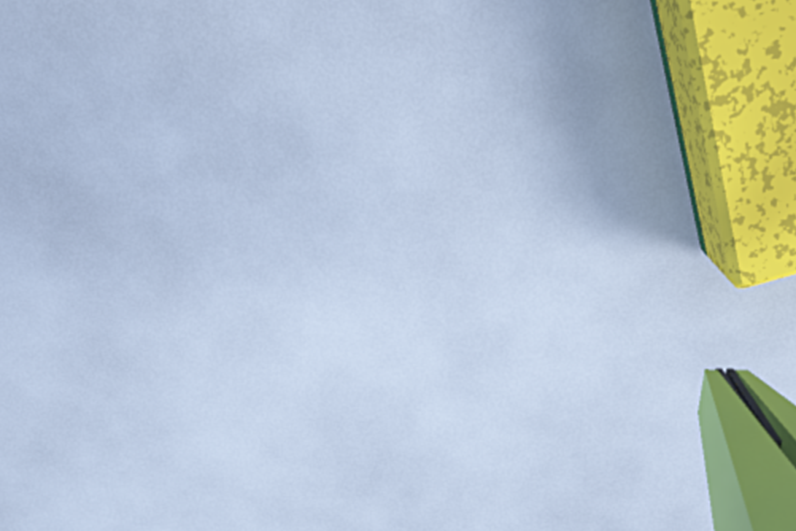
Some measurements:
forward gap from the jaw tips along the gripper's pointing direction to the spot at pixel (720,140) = 4 cm
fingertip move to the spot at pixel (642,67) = left: 1 cm; up: 6 cm; forward: 7 cm
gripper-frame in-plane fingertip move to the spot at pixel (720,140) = right: 0 cm; up: 4 cm
